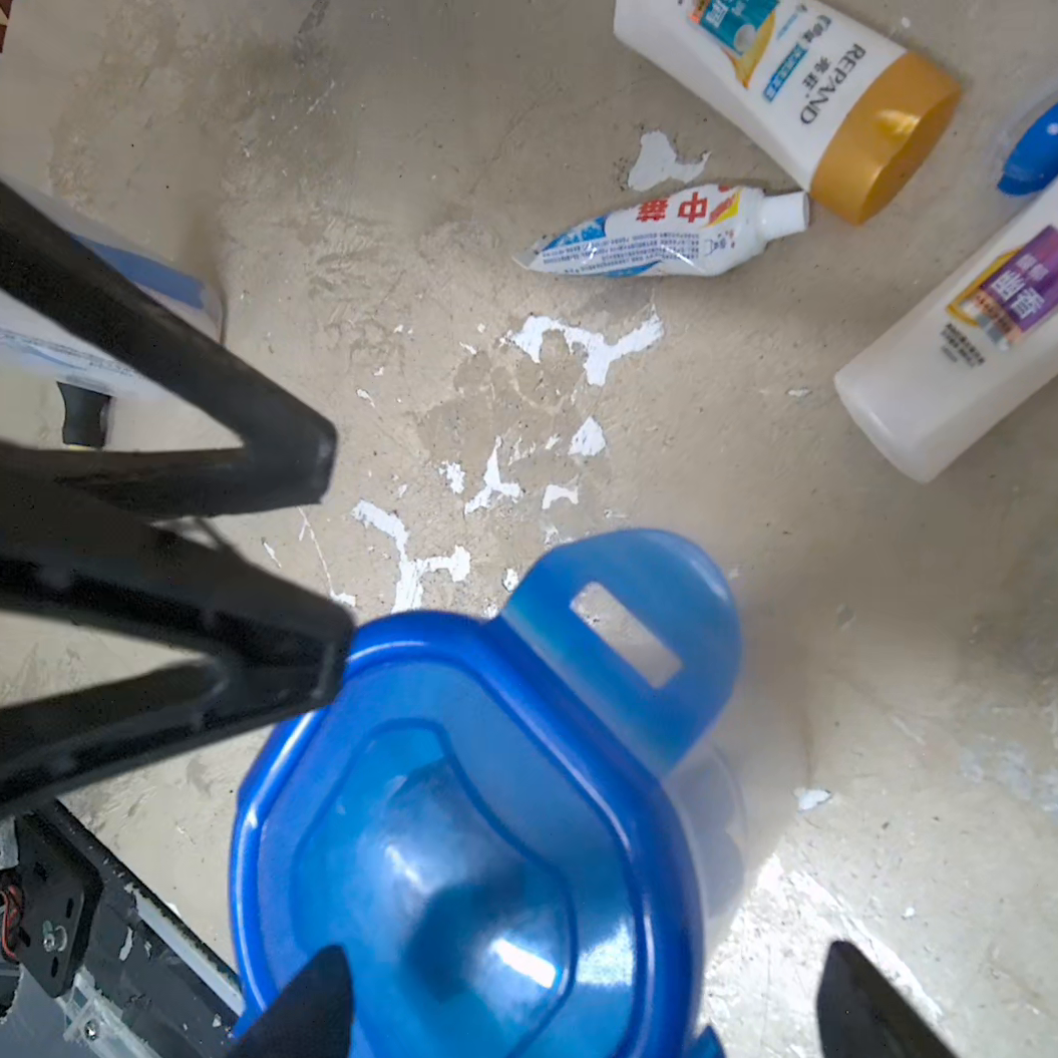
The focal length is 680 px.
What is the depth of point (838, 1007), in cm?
8.7
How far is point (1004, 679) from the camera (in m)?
0.195
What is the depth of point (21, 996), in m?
0.412
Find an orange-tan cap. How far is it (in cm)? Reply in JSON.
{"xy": [888, 134], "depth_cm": 19.5}
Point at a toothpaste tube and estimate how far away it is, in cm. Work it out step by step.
Pixel: (700, 231)
Edges: (568, 231), (801, 231)
Size in the image = 801 - 568 = 233 px
Physical size ≈ 8.1 cm
Depth = focal length × physical size / size in the image = 680 × 8.1 / 233 = 23.6 cm
